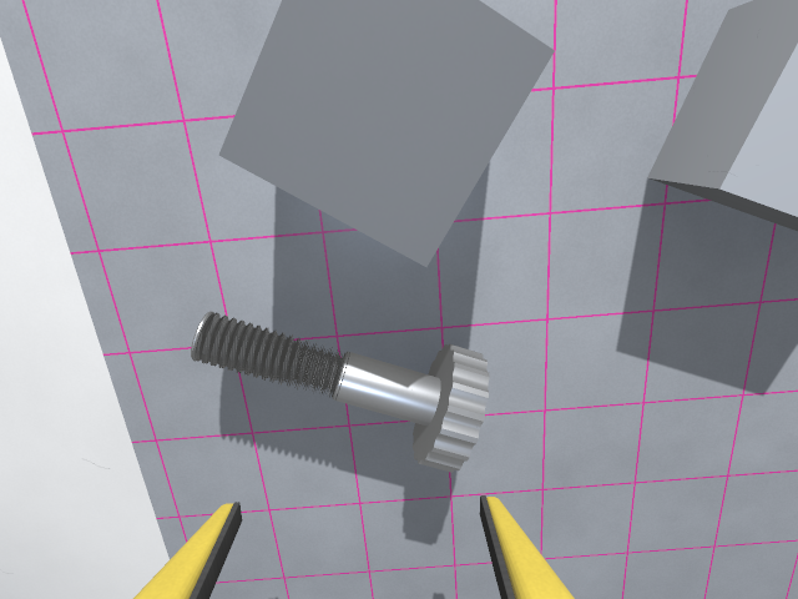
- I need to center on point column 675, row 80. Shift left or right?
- Looks like right.
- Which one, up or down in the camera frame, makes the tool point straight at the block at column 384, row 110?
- Direction: up.
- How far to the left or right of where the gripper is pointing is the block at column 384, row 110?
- Close to 0.7 centimetres to the right.
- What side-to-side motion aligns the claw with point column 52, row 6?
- 8.4 centimetres to the left, more or less.
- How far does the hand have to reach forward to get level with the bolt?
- About 2.4 centimetres along the axis.
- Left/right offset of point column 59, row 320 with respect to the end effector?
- It comes to 10.6 centimetres to the left.
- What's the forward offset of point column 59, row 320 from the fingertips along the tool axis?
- 5.1 centimetres in the pointing direction.
